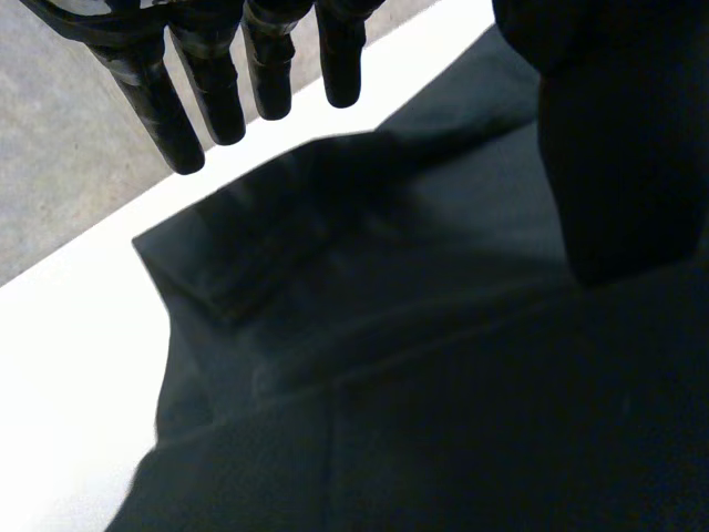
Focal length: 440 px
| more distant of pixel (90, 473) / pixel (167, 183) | Pixel (167, 183) |
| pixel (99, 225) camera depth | 0.552 meters |
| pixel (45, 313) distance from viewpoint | 0.423 meters |
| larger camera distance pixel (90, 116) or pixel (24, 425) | Pixel (90, 116) |
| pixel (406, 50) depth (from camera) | 0.555 meters |
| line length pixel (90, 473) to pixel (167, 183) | 0.390 meters |
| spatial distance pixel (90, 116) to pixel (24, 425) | 0.373 meters |
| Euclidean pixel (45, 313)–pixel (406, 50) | 0.508 meters |
